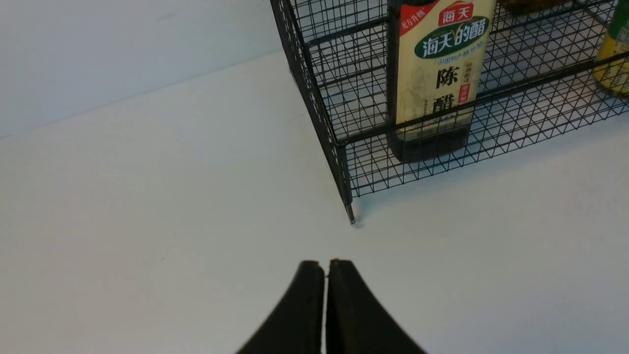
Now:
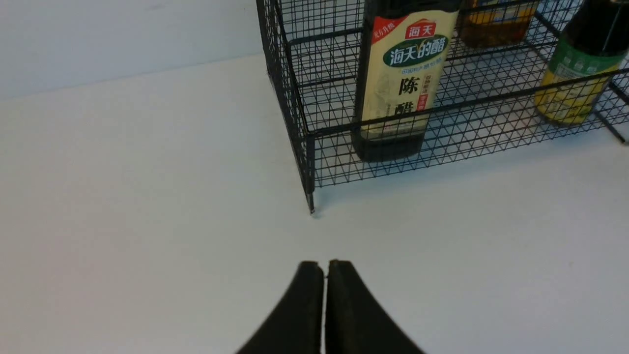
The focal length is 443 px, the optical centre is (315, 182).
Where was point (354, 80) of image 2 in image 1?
[384, 73]
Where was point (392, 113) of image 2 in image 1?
[430, 109]
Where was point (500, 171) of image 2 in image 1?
[562, 157]
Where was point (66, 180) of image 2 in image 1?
[98, 210]
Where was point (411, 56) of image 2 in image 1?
[447, 44]
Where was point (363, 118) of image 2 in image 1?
[398, 119]
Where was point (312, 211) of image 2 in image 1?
[353, 221]
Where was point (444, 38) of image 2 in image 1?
[484, 19]
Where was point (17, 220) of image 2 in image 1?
[53, 256]
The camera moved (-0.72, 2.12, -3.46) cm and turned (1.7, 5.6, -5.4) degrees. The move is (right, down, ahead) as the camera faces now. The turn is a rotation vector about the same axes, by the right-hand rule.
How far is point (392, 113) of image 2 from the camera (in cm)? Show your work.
Match in image 1: (430, 109)
Lens distortion: small
Without the rotation = (430, 109) rotated by (-1.7, -5.6, 5.4) degrees = (390, 133)
Parallax in y = 133 − 113 = 20 px
Pixels from centre = 133 − 182 = -49 px
Depth = (focal length × move down − pixels from centre × move ahead) ÷ parallax = (443 × 2.12 − (-49) × (-3.46)) ÷ 20 = (939.16 − 169.54) ÷ 20 = 769.62 ÷ 20 = 38.5 cm
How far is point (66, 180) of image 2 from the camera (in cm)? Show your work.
Match in image 1: (98, 210)
Lens distortion: small
Without the rotation = (98, 210) rotated by (-1.7, -5.6, 5.4) degrees = (39, 201)
Parallax in x = 39 − 66 = -27 px
Pixels from centre = 39 − 315 = -276 px
Depth = (focal length × move right − pixels from centre × move ahead) ÷ parallax = (443 × (-0.72) − (-276) × (-3.46)) ÷ (-27) = (-318.96 − 954.96) ÷ (-27) = -1273.92 ÷ (-27) = 47.2 cm
